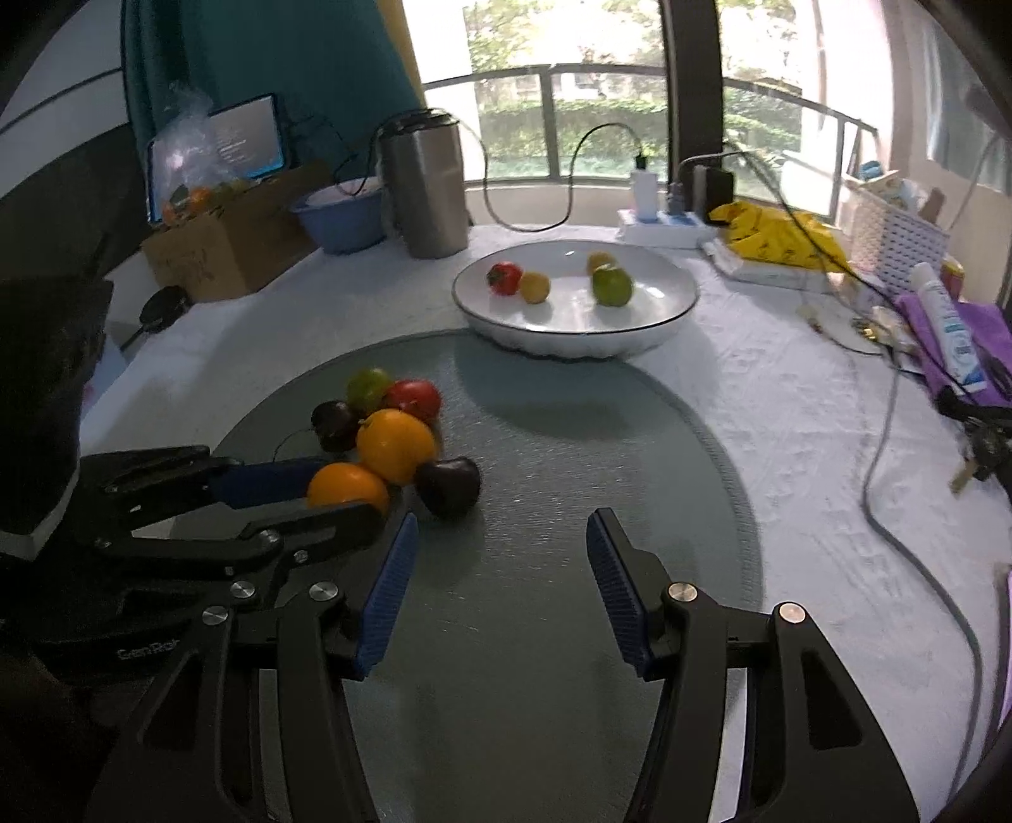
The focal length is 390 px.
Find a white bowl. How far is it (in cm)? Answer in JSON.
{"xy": [665, 287], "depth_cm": 27.1}
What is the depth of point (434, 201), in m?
0.360
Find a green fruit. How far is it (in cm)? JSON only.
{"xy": [613, 287], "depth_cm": 25.5}
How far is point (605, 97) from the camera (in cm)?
110.6
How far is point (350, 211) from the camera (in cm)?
40.3
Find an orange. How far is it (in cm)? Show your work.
Position in the image: (395, 441)
Edge pixels: (367, 418), (417, 466)
Apparent size = sqrt((417 - 367)^2 + (466 - 418)^2) = 69 px
Real size ≈ 3.1 cm
Depth = focal length * real size / apparent size = 390 * 3.1 / 69 = 17.5 cm
